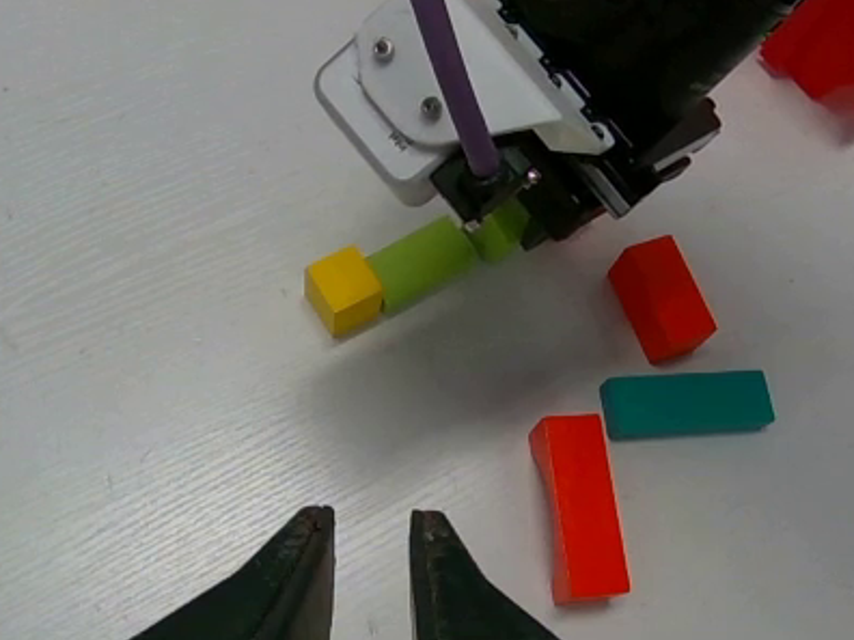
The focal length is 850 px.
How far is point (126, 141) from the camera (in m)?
0.391
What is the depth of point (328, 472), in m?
0.358
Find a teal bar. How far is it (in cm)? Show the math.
Pixel: (686, 404)
Edge pixels: (603, 410), (771, 399)
Apparent size = √((771 − 603)² + (410 − 399)²) = 168 px
True size ≈ 7.8 cm
Depth = focal length × true size ÷ apparent size = 850 × 7.8 ÷ 168 = 39.5 cm
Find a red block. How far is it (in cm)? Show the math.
Pixel: (658, 296)
Edge pixels: (633, 246), (689, 353)
Apparent size = √((689 − 633)² + (353 − 246)²) = 121 px
True size ≈ 5.5 cm
Depth = focal length × true size ÷ apparent size = 850 × 5.5 ÷ 121 = 38.6 cm
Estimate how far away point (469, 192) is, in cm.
22.2
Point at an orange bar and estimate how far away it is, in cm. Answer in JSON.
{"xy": [583, 507], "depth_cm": 34.3}
